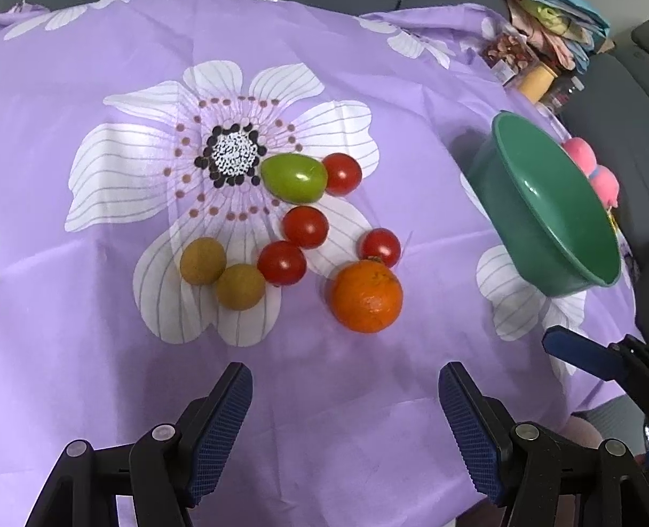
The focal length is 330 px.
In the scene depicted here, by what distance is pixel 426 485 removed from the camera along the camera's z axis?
13.6 centimetres

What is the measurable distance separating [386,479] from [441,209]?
7.87 inches

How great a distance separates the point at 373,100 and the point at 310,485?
1.004ft

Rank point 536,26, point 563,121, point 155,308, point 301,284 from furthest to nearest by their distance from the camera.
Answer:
point 563,121 → point 536,26 → point 301,284 → point 155,308

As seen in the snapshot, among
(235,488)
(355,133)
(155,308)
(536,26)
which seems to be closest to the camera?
(235,488)

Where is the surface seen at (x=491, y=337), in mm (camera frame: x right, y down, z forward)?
(122, 54, 216)

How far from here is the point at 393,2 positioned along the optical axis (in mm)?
484

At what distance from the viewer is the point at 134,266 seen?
5.95 inches

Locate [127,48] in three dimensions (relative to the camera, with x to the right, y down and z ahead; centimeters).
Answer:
(-20.1, -21.6, 23.3)

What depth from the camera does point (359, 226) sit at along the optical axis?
0.781 feet

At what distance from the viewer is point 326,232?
206mm

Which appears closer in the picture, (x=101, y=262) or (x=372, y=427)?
(x=101, y=262)

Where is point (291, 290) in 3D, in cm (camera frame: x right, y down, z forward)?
(-2.0, 1.6, 19.8)

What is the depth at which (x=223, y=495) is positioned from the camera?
11.5cm

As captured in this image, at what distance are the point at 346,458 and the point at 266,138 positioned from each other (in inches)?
8.40

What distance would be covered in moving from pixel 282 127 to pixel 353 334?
15.8 centimetres

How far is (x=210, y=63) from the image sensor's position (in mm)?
251

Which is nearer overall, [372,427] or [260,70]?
[372,427]

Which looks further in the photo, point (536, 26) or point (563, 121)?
point (563, 121)

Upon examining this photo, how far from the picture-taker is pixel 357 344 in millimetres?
192

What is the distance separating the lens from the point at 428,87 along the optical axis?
353 mm

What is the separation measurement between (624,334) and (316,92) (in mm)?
600

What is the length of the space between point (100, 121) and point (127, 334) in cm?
14.6
